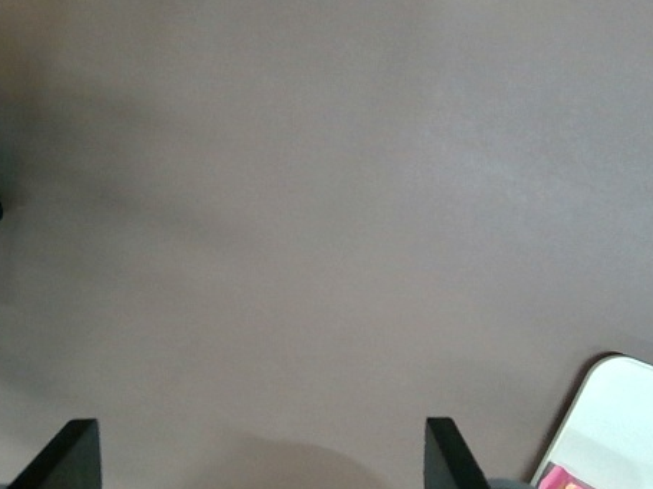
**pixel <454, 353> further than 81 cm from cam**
no

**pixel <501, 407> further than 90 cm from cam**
no

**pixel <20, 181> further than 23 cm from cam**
yes

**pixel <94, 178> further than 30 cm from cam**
yes

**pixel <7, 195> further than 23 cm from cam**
yes

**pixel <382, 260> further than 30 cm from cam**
yes

